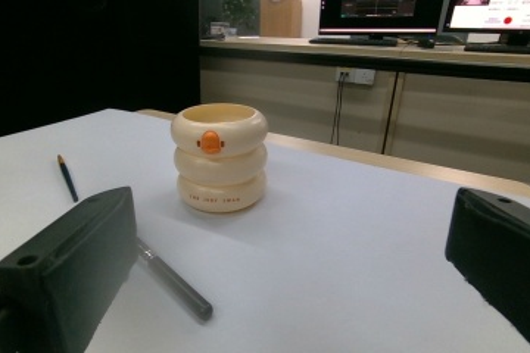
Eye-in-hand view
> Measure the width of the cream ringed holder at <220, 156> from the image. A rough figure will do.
0.10 meters
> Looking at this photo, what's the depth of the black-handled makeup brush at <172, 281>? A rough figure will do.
0.24 meters
